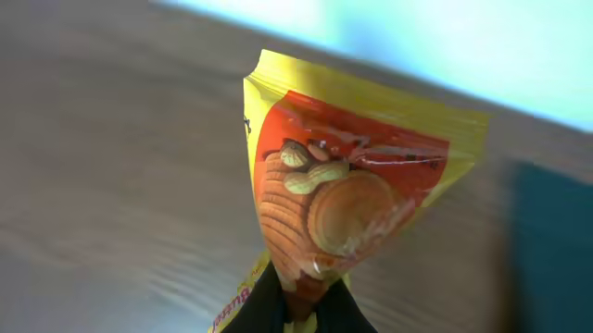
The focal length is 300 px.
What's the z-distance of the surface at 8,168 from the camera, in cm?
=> 33 centimetres
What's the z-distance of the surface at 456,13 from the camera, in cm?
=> 32 centimetres
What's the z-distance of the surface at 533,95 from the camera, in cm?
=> 38 centimetres
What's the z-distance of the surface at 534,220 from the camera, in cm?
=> 35 centimetres
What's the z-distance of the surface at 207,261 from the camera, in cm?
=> 32 centimetres
